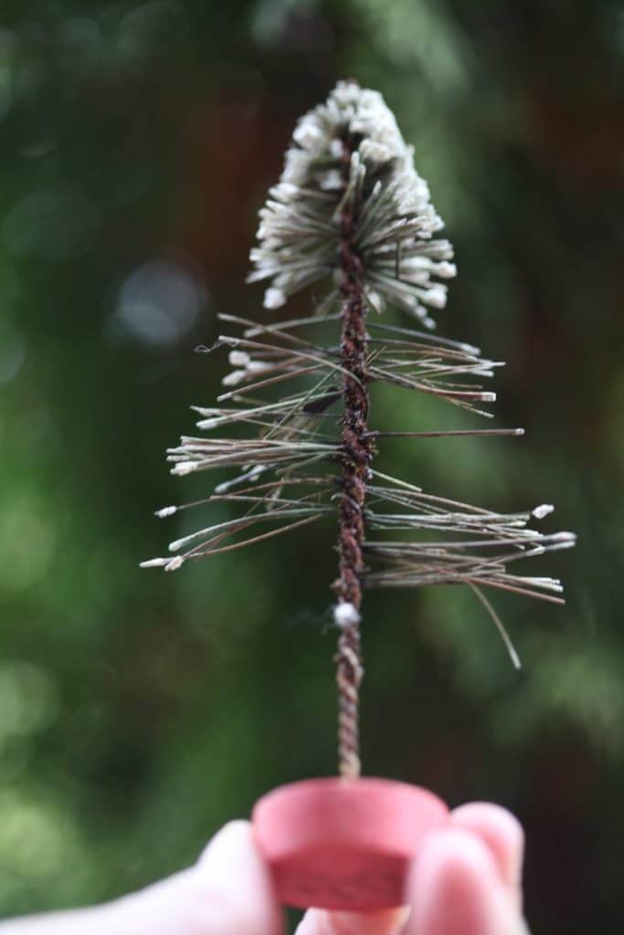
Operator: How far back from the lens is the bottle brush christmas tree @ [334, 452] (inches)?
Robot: Approximately 8.7 inches.
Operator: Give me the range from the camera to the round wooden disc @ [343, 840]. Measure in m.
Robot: Estimated at 0.195 meters.
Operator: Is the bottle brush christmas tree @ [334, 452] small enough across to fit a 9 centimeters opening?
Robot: Yes.
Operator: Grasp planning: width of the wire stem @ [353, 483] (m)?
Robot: About 0.003 meters.
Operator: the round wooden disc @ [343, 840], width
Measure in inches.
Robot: 1.0 inches
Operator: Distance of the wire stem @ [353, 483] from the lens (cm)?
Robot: Roughly 22.1 centimeters.
